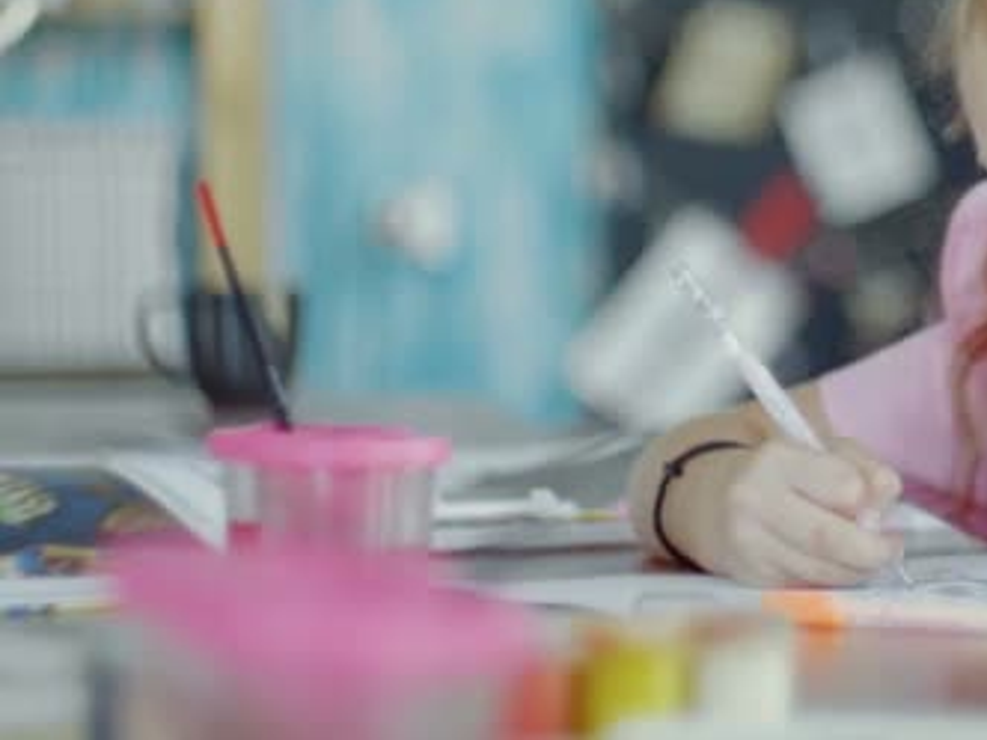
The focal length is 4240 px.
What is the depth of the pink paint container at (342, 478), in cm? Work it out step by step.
Opposite edges: (206, 442), (450, 454)
Real size: about 7.9 cm
Apparent size = sqrt((450 - 206)^2 + (454 - 442)^2) = 244 px
Depth = focal length * real size / apparent size = 4240 * 7.9 / 244 = 137.3 cm
